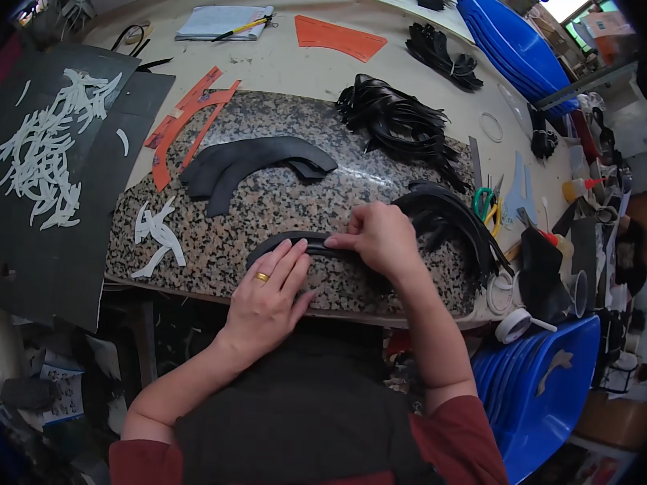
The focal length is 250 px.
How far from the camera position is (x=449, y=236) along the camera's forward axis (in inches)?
15.53

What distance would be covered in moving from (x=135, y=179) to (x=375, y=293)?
0.439 m

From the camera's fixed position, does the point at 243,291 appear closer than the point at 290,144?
Yes

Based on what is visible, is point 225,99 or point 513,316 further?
point 513,316

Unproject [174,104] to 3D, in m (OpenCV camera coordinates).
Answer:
(-0.277, -0.259, 0.350)

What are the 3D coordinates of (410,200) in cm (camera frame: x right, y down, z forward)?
(13.6, -6.6, 37.0)

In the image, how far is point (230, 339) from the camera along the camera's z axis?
27.4 centimetres

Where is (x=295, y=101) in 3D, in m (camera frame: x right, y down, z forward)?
(-0.047, -0.242, 0.377)

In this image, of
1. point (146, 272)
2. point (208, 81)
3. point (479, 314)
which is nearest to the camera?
point (146, 272)

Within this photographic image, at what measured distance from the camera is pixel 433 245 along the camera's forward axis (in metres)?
0.388

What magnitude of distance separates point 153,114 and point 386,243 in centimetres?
46.0

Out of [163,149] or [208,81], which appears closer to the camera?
[163,149]

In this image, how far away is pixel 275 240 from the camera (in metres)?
0.342

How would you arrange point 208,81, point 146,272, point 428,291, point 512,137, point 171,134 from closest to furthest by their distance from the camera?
point 428,291 < point 146,272 < point 171,134 < point 208,81 < point 512,137

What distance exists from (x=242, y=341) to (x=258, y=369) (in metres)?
0.071

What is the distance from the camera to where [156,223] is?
0.312 meters

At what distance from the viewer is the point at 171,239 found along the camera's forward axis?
31.4 centimetres

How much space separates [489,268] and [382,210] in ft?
0.872

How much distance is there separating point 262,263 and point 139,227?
0.210 meters

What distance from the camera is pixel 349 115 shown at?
1.240 ft

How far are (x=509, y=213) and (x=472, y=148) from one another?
169mm

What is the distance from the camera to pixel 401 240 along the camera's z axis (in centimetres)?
28.3

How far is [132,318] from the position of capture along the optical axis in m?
0.665
